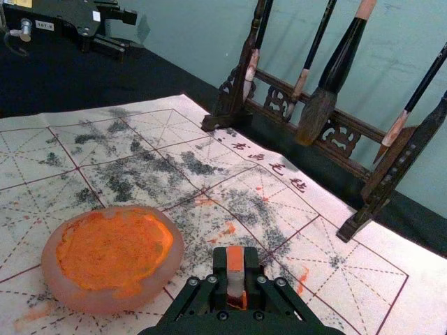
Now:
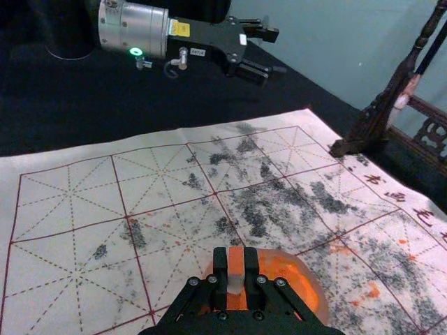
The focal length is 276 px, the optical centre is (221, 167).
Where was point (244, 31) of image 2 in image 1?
[98, 9]
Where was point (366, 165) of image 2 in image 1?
[234, 136]
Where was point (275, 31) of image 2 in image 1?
[133, 12]
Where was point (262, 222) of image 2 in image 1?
[128, 188]
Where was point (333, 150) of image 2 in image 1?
[204, 125]
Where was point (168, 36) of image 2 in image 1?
[4, 5]
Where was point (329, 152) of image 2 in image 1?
[201, 128]
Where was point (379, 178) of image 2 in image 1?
[244, 145]
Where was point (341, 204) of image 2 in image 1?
[209, 167]
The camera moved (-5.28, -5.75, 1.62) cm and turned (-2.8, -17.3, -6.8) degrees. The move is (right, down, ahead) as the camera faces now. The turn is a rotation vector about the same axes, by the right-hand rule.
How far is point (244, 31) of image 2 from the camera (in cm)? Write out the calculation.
In image 1: (98, 9)
Lens distortion: small
Corrected for the turn = (98, 9) rotated by (2.8, 17.3, 6.8) degrees = (205, -5)
Disparity in x = 205 - 244 = -39 px
Pixels from centre = 205 - 221 = -16 px
Depth = (focal length * move right - pixels from centre * move ahead) / disparity = (276 * (-5.28) - (-16) * 1.62) / (-39) = (-1457.28 - (-25.92)) / (-39) = -1431.36 / (-39) = 36.7 cm
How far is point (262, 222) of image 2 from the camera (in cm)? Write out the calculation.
In image 1: (128, 188)
Lens distortion: small
Corrected for the turn = (128, 188) rotated by (2.8, 17.3, 6.8) degrees = (214, 168)
Disparity in y = 168 - 222 = -54 px
Pixels from centre = 168 - 167 = 1 px
Depth = (focal length * move down - pixels from centre * move ahead) / disparity = (276 * (-5.75) - 1 * 1.62) / (-54) = (-1587 - 1.62) / (-54) = -1588.62 / (-54) = 29.4 cm
